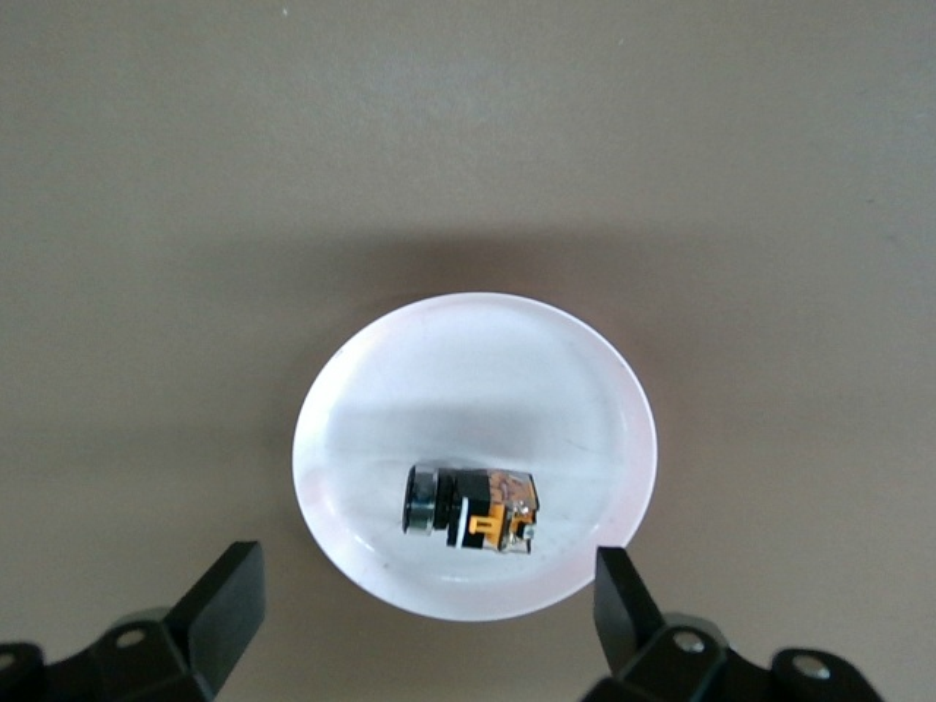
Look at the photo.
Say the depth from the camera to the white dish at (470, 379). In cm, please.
About 29.2 cm from the camera.
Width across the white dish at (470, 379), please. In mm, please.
Around 184 mm across.
